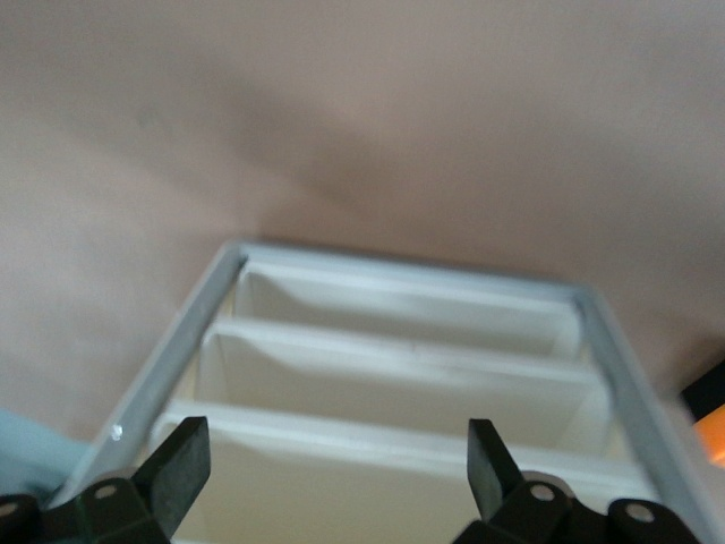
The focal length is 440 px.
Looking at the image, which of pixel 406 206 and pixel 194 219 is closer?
pixel 406 206

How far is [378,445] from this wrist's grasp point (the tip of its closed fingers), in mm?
66

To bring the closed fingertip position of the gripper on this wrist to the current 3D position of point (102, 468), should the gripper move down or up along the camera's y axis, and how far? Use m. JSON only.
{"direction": "down", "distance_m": 0.024}

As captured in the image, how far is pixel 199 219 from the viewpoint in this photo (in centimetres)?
35.0

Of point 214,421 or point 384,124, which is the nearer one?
point 214,421

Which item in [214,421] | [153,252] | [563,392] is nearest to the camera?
[214,421]

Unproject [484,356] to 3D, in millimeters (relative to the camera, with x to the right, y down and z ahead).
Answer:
(75, 51, 279)

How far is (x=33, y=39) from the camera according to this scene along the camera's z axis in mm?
285

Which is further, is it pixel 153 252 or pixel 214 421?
pixel 153 252

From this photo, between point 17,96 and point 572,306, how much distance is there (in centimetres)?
42.9

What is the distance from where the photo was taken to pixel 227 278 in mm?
315

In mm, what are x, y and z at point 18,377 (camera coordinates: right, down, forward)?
(-417, 121, 522)

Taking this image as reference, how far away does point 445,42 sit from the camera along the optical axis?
0.825 feet

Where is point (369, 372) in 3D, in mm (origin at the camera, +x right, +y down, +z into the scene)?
(2, 63, 289)

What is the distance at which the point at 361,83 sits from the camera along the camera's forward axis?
0.27 m

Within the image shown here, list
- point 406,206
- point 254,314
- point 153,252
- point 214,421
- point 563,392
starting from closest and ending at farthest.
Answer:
1. point 214,421
2. point 563,392
3. point 406,206
4. point 254,314
5. point 153,252

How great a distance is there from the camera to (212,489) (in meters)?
0.27

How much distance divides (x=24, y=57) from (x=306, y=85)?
194 mm

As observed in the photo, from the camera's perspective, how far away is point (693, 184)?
0.912ft

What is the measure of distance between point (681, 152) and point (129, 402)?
0.35 metres

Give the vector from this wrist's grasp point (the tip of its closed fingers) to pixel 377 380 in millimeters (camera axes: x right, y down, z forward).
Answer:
(18, 7, 129)

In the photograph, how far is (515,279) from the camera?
33.5 cm

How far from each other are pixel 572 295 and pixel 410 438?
180 millimetres

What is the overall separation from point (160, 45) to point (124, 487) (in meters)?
0.27

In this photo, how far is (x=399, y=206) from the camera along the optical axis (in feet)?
1.04

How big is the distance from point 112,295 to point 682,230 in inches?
18.73

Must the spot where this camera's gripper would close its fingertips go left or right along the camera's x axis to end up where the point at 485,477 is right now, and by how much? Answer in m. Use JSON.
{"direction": "right", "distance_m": 0.045}
